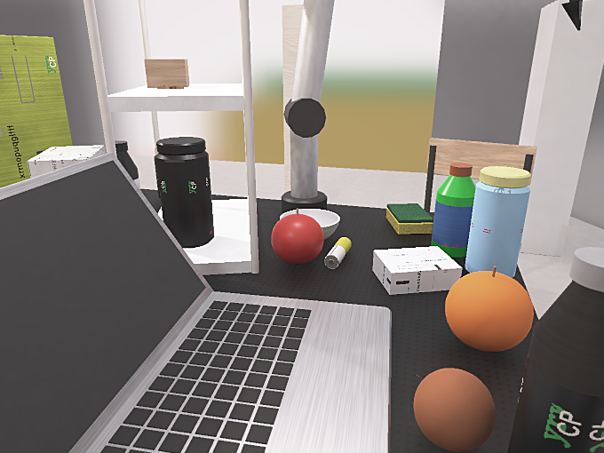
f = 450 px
Q1. What distance separates the battery at 337,252 from the camera (mm)?
A1. Depth: 622 mm.

Q2. What distance is the sponge at 409,218 from the camera at (mm)?
A2. Around 734 mm.

Q3. farther from camera: pixel 154,321 or the jar at 186,189?
A3. It would be the jar at 186,189.

